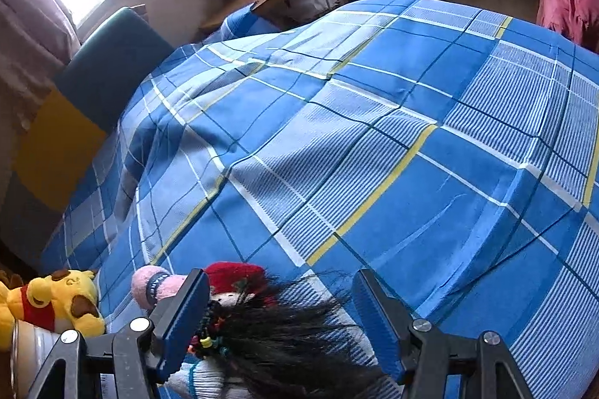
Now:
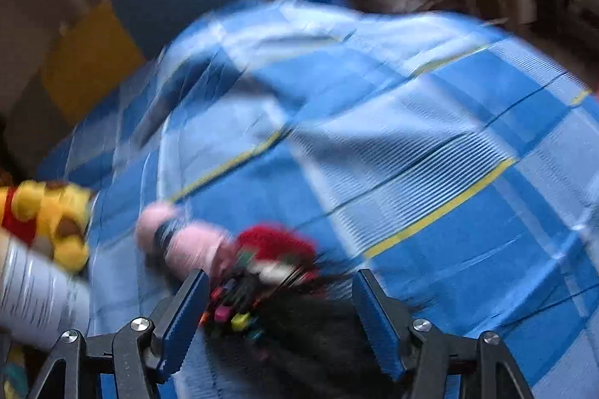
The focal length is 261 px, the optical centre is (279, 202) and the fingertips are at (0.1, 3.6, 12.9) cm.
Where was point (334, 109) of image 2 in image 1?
[265, 135]
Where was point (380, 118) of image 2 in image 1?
[303, 130]
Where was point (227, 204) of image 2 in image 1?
[197, 249]
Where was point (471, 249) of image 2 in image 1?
[408, 225]
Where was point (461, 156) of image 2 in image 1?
[382, 138]
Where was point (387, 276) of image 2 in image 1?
[331, 275]
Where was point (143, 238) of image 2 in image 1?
[138, 296]
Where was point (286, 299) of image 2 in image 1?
[244, 316]
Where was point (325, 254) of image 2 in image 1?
[273, 270]
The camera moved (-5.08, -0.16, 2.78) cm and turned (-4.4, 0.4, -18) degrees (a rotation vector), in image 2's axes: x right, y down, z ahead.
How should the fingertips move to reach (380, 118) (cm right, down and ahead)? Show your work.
Match in image 1: (303, 130)
Lens distortion: too large to triangulate
Estimated depth: about 23.1 cm
Right of the camera: about 9.8 cm
Down from the camera: about -8.2 cm
Offset = (right, down, depth) - fingertips = (9.8, -8.2, 23.1) - (0.1, 3.6, 12.9) = (9.7, -11.8, 10.2) cm
Between the fingers? no
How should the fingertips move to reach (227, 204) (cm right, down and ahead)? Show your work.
Match in image 1: (197, 249)
Lens distortion: too large to triangulate
Estimated depth: about 25.5 cm
Right of the camera = (x - centre x) * depth / focal length = (227 - 279) * 25.5 / 261 = -5.1 cm
Down from the camera = (y - centre y) * depth / focal length = (204 - 202) * 25.5 / 261 = 0.2 cm
Offset = (right, down, depth) - fingertips = (-5.1, 0.2, 25.5) - (0.1, 3.6, 12.9) = (-5.2, -3.4, 12.6) cm
Between the fingers? no
